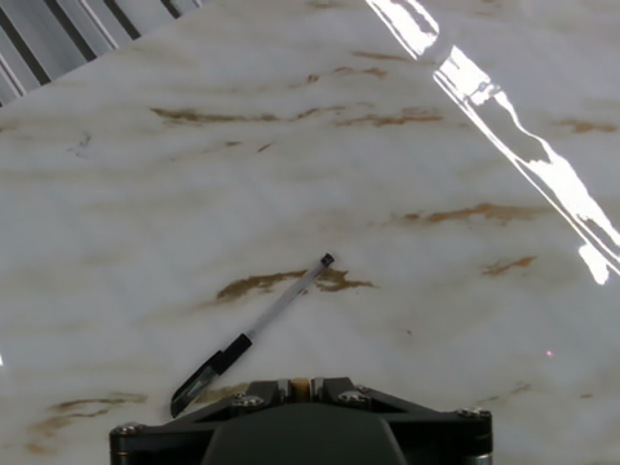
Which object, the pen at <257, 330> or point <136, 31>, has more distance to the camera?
Looks like point <136, 31>.

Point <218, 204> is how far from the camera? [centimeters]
Around 42.7 centimeters.

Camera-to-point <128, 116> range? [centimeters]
Around 44.6 centimeters.

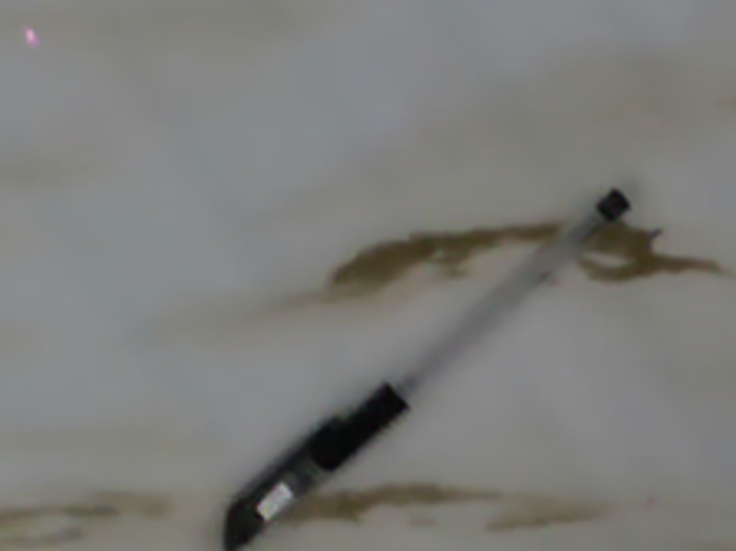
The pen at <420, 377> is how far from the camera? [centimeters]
Around 42.1 centimeters.

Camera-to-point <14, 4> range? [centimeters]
Around 41.3 centimeters.

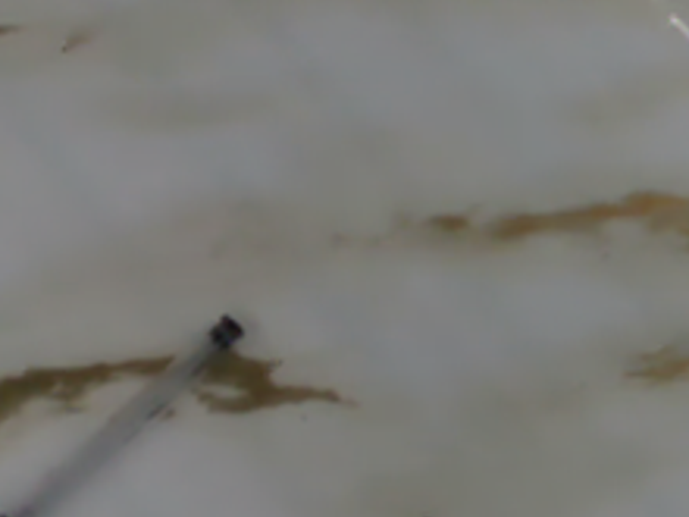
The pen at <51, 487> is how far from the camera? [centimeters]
Around 37.5 centimeters.

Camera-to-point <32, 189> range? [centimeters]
Around 40.2 centimeters.

